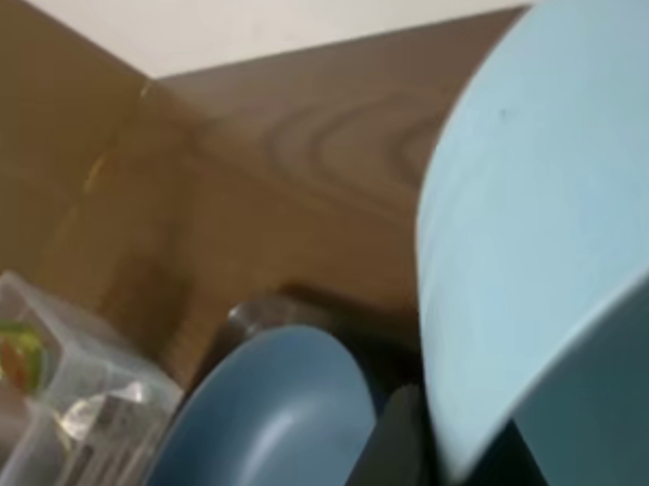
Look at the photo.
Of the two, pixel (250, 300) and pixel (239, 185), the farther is pixel (239, 185).
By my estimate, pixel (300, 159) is 0.57 metres from the camera.
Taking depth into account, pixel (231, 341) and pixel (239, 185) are 0.18 metres apart.
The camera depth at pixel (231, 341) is 0.51 metres.
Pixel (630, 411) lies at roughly 0.13 metres from the camera.
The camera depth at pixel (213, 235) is 0.64 metres.
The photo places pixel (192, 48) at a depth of 0.85 metres.
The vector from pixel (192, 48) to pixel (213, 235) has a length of 0.31 metres.
